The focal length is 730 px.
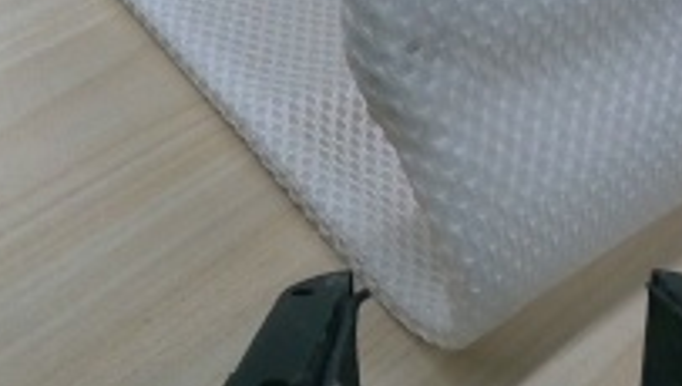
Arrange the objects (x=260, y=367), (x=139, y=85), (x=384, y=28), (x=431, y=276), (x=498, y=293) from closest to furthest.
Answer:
(x=260, y=367), (x=384, y=28), (x=498, y=293), (x=431, y=276), (x=139, y=85)

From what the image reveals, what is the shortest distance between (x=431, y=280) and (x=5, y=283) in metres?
0.09

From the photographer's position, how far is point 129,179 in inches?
7.28

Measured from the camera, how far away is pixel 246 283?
16.7 cm

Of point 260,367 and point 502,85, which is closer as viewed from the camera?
point 260,367

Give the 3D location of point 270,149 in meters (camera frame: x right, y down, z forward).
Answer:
(-0.016, -0.010, 0.185)

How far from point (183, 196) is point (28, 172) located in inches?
1.45

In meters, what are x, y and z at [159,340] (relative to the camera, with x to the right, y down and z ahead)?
(-0.038, 0.032, 0.160)

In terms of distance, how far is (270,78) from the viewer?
198 mm

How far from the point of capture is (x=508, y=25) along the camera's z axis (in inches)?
5.02

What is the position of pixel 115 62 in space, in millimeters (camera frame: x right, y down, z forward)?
(-58, -34, 209)

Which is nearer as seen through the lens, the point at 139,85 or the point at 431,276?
the point at 431,276

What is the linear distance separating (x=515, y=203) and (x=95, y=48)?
0.13 m

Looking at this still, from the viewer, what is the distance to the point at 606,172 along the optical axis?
5.64 inches

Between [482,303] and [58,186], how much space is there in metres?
0.10

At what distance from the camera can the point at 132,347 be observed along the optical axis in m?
0.16

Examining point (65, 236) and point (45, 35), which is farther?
point (45, 35)

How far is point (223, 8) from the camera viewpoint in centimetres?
21.4

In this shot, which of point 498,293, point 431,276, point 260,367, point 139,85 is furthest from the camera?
point 139,85

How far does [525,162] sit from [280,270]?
63 mm

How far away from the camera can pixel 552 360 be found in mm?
154

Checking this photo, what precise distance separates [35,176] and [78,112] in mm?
21

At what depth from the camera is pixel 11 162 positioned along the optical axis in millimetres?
188
